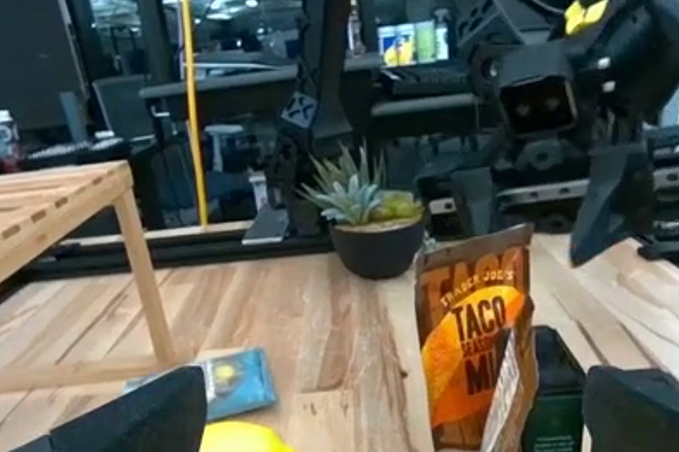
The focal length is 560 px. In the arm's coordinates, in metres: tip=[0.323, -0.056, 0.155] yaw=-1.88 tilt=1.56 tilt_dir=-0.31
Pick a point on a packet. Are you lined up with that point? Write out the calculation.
Packet: at (472, 273)
Where the gripper would land, going straight down: below the image
Offset right in the image: about 0.064 m
Offset up in the image: about 0.206 m
Image right, in the arm's axes = (cos(yaw), sin(yaw)) = (cos(-1.88), sin(-1.88)) = (-0.304, -0.953)
Image up, in the arm's axes = (-sin(yaw), cos(yaw)) = (0.953, -0.304)
Move = offset right * image right + offset up * image up = 0.064 * (-0.304, -0.953) + 0.206 * (0.953, -0.304) = (0.177, -0.124) m
Target = tip + move = (0.323, -0.056) + (0.177, -0.124) = (0.500, -0.180) m
Distance to move = sqrt(0.177^2 + (-0.124)^2) = 0.216 m
Lined up (within 0.02 m)? 0.216 >= 0.02, so no
